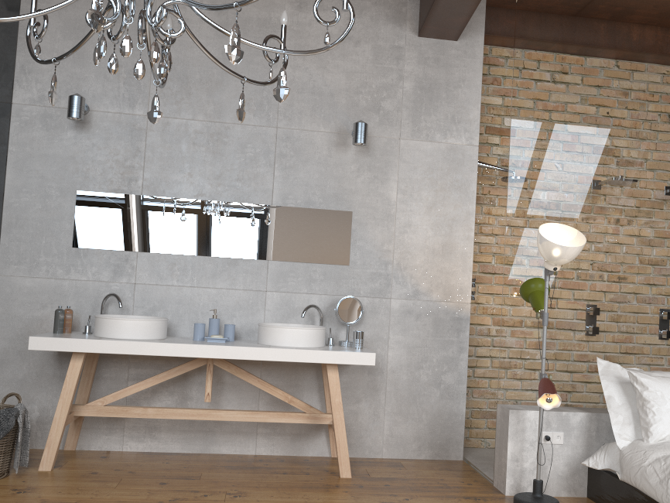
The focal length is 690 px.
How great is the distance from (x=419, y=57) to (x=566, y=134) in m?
1.22

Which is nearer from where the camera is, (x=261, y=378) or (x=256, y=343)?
(x=256, y=343)

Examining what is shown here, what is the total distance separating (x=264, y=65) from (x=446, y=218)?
166 centimetres

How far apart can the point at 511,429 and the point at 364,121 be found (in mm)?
2189

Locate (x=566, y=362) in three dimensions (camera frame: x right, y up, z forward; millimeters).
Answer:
(1448, -694, 4237)

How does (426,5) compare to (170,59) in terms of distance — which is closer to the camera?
(170,59)

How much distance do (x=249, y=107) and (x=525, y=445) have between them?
283cm

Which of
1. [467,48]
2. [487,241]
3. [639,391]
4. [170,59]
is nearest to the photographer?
[170,59]

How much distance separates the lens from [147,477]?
393 cm

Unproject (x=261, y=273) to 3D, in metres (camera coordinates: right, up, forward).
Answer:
(-0.50, -0.15, 4.69)

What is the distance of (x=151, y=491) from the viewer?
367 centimetres

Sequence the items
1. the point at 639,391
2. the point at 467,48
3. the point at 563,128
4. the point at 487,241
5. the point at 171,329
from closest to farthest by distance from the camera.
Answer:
the point at 639,391 → the point at 563,128 → the point at 171,329 → the point at 467,48 → the point at 487,241

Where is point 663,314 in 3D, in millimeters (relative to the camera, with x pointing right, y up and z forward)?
(2102, -403, 4323)

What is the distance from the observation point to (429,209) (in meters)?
4.84

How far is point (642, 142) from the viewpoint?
4.37 meters

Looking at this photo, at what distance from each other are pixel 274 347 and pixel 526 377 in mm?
1564

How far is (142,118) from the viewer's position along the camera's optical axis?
4669 millimetres

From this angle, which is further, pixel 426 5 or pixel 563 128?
pixel 426 5

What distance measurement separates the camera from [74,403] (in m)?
4.52

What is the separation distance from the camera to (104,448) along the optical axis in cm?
452

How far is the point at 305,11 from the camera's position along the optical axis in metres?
4.83

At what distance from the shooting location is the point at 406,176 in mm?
4843

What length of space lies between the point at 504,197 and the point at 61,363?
342 centimetres
